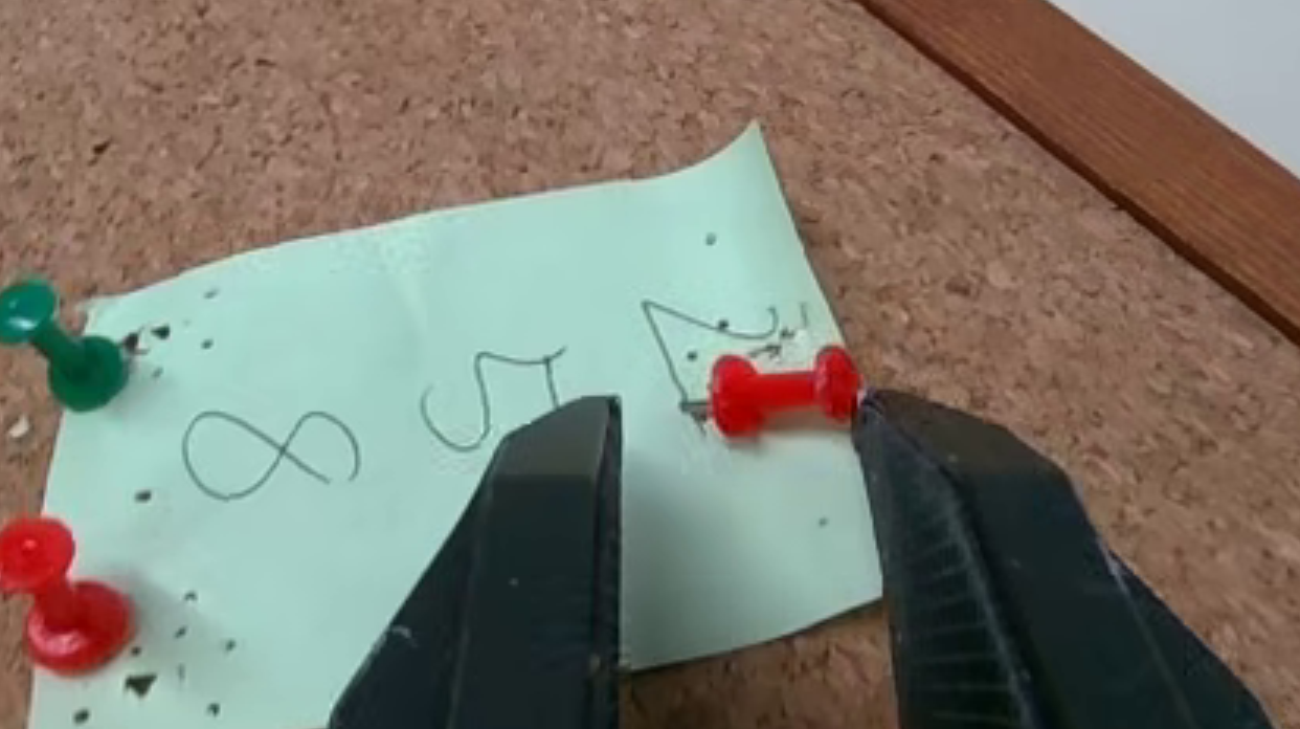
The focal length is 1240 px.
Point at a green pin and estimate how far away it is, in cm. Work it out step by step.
Position in the image: (51, 347)
Opposite edges: (3, 288), (114, 394)
Apparent size = √((114 - 3)² + (394 - 288)²) = 153 px
True size ≈ 1.4 cm
Distance = focal length · true size / apparent size = 1240 · 1.4 / 153 = 11.3 cm
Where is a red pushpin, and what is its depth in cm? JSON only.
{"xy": [54, 589], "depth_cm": 9.2}
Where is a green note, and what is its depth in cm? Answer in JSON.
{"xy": [450, 454], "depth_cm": 11.4}
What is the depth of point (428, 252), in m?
0.128
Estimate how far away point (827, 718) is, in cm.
9.9
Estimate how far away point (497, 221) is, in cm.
13.1
